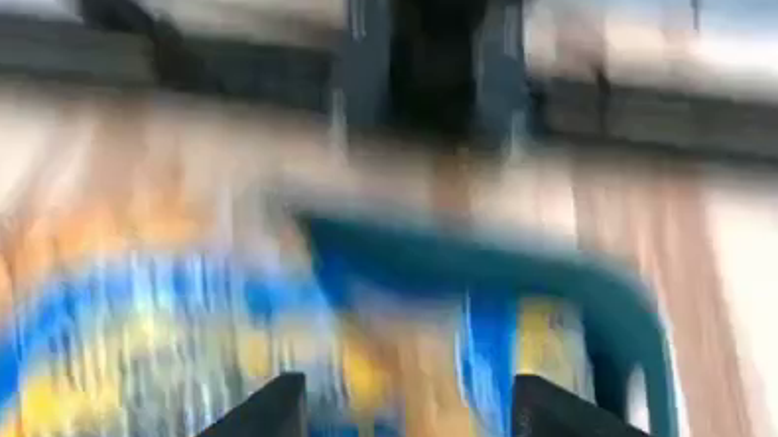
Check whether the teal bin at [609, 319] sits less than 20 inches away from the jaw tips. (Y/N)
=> Y
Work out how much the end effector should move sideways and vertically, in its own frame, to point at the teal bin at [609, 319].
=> 3.5 inches to the right and 1.7 inches down
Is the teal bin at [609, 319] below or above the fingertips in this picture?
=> above
